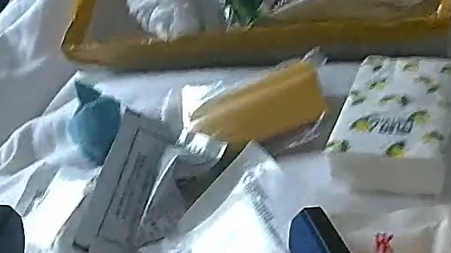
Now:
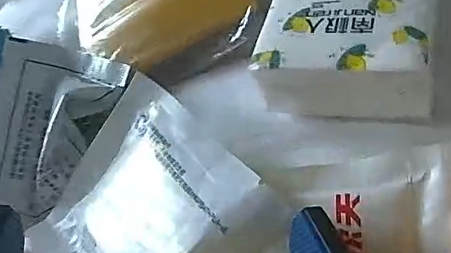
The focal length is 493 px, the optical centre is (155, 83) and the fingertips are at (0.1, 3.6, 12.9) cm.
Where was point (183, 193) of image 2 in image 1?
[269, 233]
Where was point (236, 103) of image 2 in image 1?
[308, 178]
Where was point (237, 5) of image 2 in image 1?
[314, 110]
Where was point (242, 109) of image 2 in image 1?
[312, 183]
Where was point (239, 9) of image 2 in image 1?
[315, 114]
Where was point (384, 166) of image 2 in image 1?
[410, 216]
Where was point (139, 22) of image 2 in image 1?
[236, 113]
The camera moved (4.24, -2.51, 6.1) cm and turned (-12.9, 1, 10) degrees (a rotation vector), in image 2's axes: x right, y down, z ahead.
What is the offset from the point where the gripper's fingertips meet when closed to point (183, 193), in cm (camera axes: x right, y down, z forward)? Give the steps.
In image 1: (269, 233)
Lens distortion: large, but it mostly cancels out here
Corrected for the turn = (269, 233) rotated by (12.9, -1, -10) degrees = (270, 98)
Disparity in y = 98 − 193 = -95 px
Pixels from centre = 98 − 83 = 15 px
Depth = (focal length × move down − pixels from centre × move ahead) ÷ disparity = (493 × (-2.51) − 15 × 6.1) ÷ (-95) = (-1237.43 − 91.5) ÷ (-95) = -1328.93 ÷ (-95) = 14.0 cm
Right of the camera = (x − centre x) × depth ÷ focal length = (183 − 155) × 14.0 ÷ 493 = 0.8 cm
Down from the camera = (y − centre y) × depth ÷ focal length = (193 − 83) × 14.0 ÷ 493 = 3.1 cm
Offset = (right, down, depth) − fingertips = (0.8, 3.1, 14.0) − (0.1, 3.6, 12.9) = (0.7, -0.5, 1.1) cm
Between the fingers? maybe
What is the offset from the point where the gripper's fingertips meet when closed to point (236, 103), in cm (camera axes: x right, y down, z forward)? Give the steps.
In image 1: (308, 178)
Lens distortion: too large to triangulate
Depth ≈ 17.1 cm
Right of the camera = (x − centre x) × depth ÷ focal length = (236 − 155) × 17.1 ÷ 493 = 2.8 cm
Down from the camera = (y − centre y) × depth ÷ focal length = (103 − 83) × 17.1 ÷ 493 = 0.7 cm
Offset = (right, down, depth) − fingertips = (2.8, 0.7, 17.1) − (0.1, 3.6, 12.9) = (2.7, -2.9, 4.2) cm
Between the fingers? no
